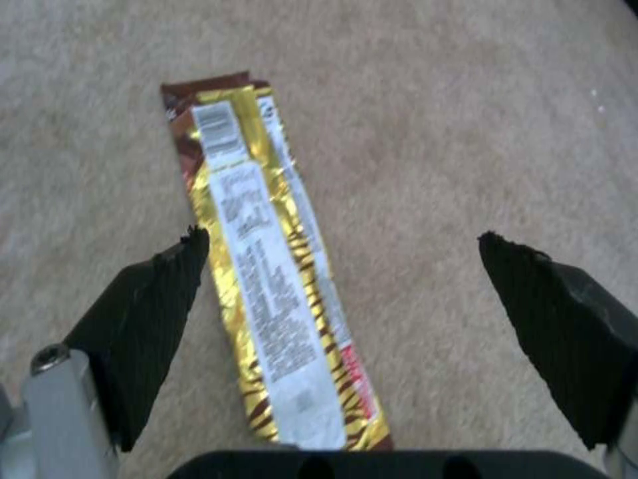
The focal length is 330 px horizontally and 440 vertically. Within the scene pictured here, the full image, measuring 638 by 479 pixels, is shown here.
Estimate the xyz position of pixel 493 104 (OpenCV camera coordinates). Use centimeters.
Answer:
(20.1, -11.9, 37.3)

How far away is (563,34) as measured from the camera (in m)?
0.549

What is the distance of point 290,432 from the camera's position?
0.157 m

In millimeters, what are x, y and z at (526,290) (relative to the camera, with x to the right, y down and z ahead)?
(63, 11, 98)

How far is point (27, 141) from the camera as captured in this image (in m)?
0.167

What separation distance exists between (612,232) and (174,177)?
466 millimetres

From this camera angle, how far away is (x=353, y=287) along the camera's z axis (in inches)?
8.37

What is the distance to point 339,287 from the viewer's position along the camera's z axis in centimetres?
20.9

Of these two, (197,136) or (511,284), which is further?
(197,136)

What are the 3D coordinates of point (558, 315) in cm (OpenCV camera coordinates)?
(6.4, 1.5, 8.7)

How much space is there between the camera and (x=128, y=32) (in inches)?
8.40

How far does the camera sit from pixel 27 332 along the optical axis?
0.459 feet

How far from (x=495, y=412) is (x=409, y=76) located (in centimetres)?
23.7

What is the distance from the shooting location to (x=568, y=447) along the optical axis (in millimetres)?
236

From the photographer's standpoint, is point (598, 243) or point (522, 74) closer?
point (598, 243)

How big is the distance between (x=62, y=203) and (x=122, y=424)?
0.434ft

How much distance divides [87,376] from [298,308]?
11.8 centimetres

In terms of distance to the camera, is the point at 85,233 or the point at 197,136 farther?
the point at 197,136

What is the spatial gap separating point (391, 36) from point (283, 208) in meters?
0.222

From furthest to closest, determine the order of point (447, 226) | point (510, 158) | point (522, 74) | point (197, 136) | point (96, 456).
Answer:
point (522, 74) → point (510, 158) → point (447, 226) → point (197, 136) → point (96, 456)

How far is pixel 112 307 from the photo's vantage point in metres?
0.077

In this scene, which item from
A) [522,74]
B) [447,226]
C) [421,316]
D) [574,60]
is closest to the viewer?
[421,316]

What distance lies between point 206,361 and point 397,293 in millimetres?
128
